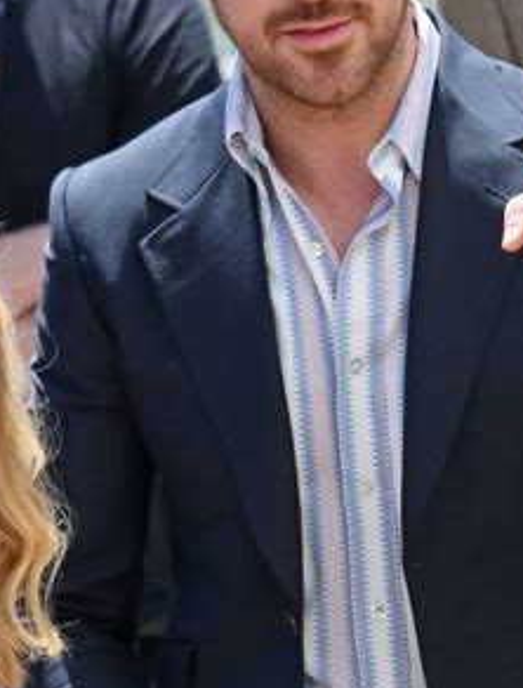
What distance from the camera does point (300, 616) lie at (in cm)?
608

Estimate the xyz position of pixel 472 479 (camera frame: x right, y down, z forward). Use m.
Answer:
(0.23, 0.15, 5.98)

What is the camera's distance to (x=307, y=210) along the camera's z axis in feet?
20.3

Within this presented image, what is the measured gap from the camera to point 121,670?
20.8 feet

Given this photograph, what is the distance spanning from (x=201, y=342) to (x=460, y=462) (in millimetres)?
361

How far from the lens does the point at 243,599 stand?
20.1 ft

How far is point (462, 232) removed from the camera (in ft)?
19.8

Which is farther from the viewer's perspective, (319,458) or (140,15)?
(140,15)

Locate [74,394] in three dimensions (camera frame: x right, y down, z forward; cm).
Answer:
(-21, 6, 634)

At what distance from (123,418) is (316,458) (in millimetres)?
333

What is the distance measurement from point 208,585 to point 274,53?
0.62 metres

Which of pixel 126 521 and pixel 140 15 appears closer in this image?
pixel 126 521

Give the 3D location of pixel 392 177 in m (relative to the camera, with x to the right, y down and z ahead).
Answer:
(0.14, -0.18, 6.08)

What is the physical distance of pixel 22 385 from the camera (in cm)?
601

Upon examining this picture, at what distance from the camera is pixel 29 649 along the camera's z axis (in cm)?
618

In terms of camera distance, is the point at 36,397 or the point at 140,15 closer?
the point at 36,397

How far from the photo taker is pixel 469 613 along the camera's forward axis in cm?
598

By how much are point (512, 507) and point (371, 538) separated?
16 centimetres

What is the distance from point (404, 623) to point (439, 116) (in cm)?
57

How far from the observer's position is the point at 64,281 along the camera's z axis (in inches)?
252

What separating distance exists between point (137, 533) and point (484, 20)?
1734 mm
